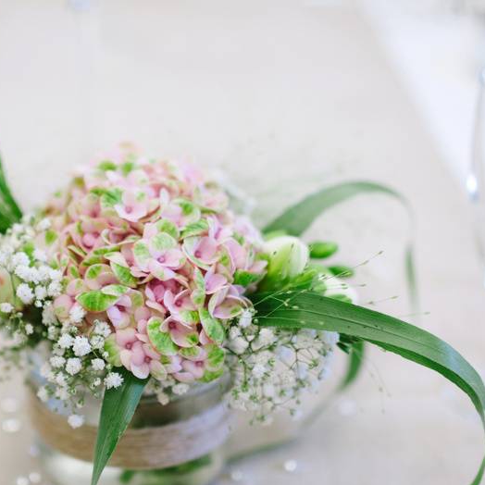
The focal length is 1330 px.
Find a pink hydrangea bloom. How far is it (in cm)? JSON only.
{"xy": [154, 262], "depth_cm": 66.4}
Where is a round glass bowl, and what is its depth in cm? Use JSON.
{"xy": [141, 451], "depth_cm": 71.4}
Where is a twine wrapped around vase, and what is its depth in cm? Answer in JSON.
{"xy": [137, 439], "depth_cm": 70.9}
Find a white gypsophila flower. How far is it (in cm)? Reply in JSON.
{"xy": [277, 368], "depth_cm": 70.5}
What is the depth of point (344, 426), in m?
0.818
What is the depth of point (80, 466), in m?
0.741
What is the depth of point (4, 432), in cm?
81.2
